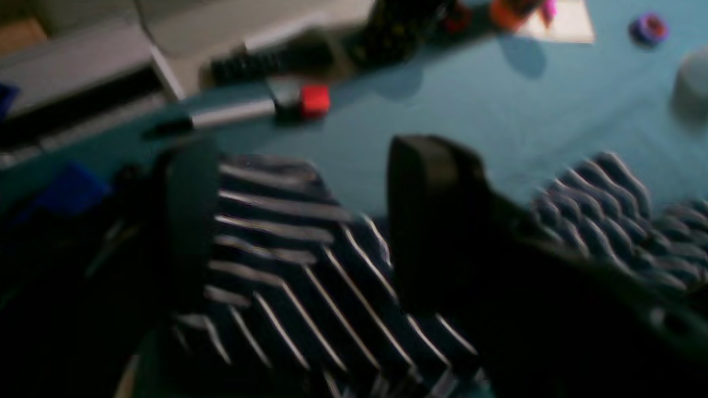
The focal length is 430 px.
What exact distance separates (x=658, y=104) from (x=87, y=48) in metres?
0.731

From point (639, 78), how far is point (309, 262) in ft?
1.796

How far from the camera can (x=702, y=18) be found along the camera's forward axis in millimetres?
703

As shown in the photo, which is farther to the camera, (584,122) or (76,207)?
(584,122)

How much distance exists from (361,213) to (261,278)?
140mm

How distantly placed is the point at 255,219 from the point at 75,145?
0.208m

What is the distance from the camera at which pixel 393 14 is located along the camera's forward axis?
0.462 meters

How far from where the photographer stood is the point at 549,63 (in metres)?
0.605

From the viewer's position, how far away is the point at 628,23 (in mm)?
662

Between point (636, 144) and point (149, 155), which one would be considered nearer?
point (149, 155)

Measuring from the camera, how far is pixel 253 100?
18.94 inches

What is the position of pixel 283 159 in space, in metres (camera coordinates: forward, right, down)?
(0.469, -0.080, -0.044)

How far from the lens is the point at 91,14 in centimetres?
41.7

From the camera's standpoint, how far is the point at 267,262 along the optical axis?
40.2 centimetres

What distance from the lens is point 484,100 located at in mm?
562

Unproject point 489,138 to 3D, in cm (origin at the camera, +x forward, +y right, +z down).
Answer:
(54.7, 16.6, -7.5)

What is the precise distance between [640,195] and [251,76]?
0.499m

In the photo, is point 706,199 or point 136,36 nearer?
point 136,36

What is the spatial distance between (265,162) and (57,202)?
0.202 m

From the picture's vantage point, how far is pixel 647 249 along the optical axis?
0.531 m

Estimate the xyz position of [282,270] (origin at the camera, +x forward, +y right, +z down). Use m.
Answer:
(0.403, -0.069, 0.068)
